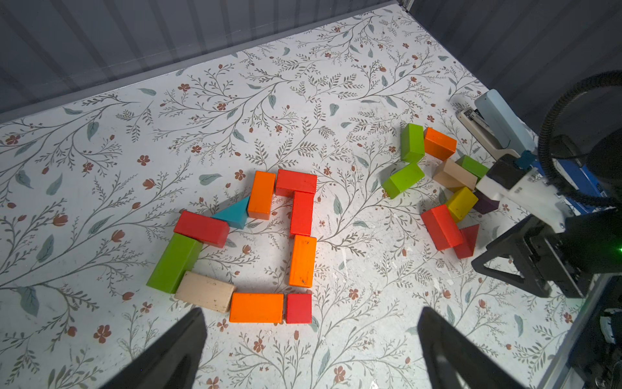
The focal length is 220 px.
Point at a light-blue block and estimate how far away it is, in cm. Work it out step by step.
Position in the image: (234, 215)
Opposite edges: (230, 206), (241, 228)
Span in pixels = √((241 − 230)² + (228 − 206)²) = 25 px
Actual span ≈ 3.2 cm
Depth = focal length × actual span / span in pixels = 220 × 3.2 / 25 = 28.2 cm
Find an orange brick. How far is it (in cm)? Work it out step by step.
Position in the image: (260, 203)
Opposite edges: (257, 218), (265, 171)
Span in pixels = √((265 − 257)² + (218 − 171)²) = 48 px
Actual span ≈ 6.4 cm
Depth = focal length × actual span / span in pixels = 220 × 6.4 / 48 = 29.3 cm
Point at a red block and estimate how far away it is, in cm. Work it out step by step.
Position in the image: (199, 227)
Opposite edges: (178, 220), (227, 236)
Span in pixels = √((227 − 178)² + (236 − 220)²) = 52 px
Actual span ≈ 6.3 cm
Depth = focal length × actual span / span in pixels = 220 × 6.3 / 52 = 26.7 cm
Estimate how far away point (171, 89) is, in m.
0.38
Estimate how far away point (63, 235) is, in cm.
27.5
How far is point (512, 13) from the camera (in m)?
0.49
